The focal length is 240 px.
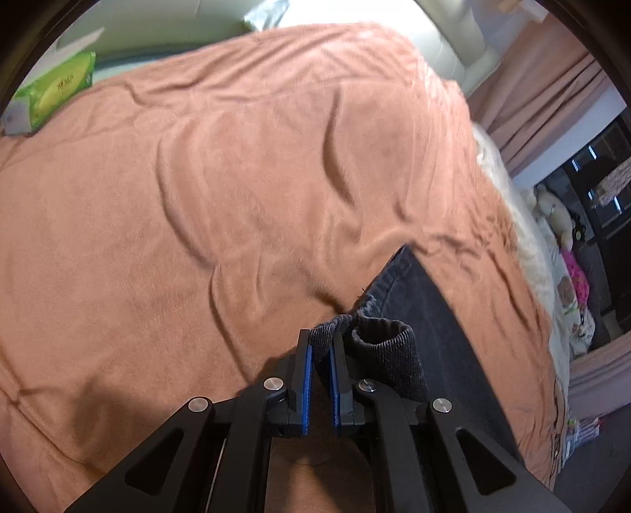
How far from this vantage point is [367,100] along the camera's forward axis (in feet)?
0.859

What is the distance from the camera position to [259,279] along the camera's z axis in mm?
180

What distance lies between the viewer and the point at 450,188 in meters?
0.389

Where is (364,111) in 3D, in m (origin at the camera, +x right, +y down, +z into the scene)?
(0.063, -0.211, 0.265)

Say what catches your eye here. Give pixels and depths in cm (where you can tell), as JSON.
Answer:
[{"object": "orange-brown blanket", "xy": [221, 190], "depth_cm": 19.4}, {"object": "green tissue pack", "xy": [59, 89]}]

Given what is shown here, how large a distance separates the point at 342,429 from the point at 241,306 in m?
0.119

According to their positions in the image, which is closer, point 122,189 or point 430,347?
point 122,189

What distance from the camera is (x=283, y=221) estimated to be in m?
0.213

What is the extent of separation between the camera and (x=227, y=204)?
19.2cm

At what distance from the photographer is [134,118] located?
176mm

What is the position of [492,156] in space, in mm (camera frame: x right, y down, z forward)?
(712, -467, 706)

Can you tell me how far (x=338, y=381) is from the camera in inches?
3.40

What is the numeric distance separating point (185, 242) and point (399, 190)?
27.9 centimetres

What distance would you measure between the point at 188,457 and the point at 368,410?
6.0cm

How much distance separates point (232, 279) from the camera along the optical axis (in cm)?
17.0

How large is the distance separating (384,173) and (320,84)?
0.152 meters

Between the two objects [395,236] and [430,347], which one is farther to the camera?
[395,236]

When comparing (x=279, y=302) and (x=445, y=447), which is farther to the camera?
(x=279, y=302)
